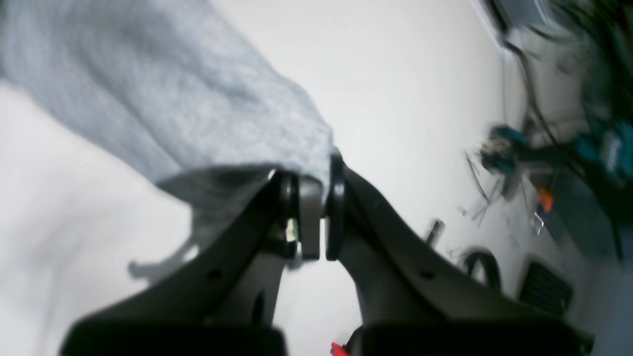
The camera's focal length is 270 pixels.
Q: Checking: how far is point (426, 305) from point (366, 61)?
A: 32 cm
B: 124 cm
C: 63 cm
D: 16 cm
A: A: 32 cm
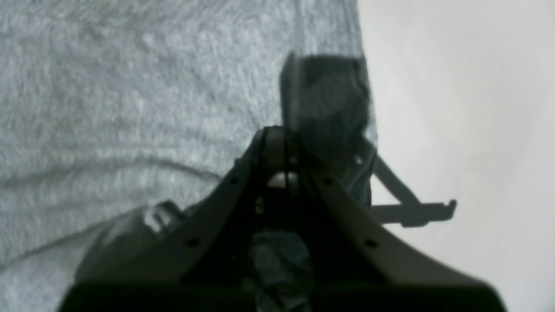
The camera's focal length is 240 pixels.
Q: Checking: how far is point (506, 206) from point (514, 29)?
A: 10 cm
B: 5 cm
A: A: 10 cm
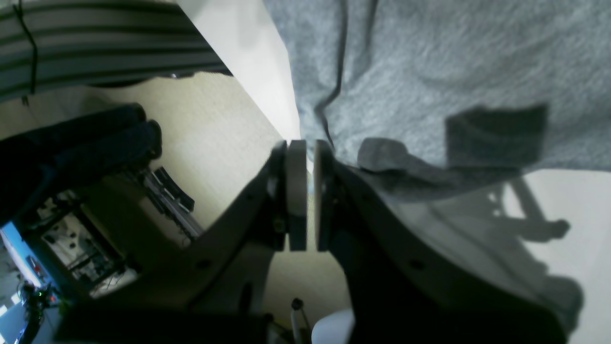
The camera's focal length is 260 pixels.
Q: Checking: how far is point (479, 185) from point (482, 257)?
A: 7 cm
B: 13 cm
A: A: 7 cm
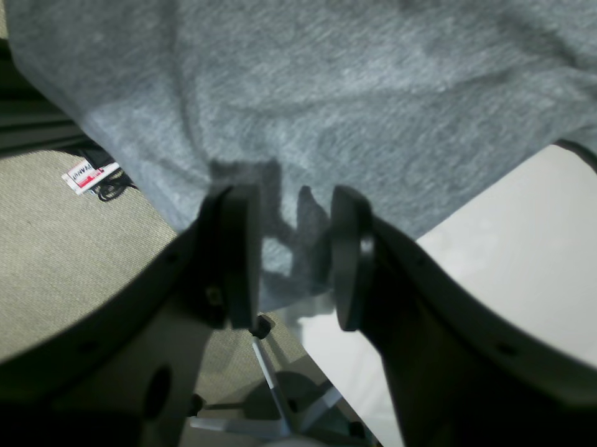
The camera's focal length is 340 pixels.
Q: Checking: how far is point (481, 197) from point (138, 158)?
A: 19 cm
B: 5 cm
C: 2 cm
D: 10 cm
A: A: 19 cm
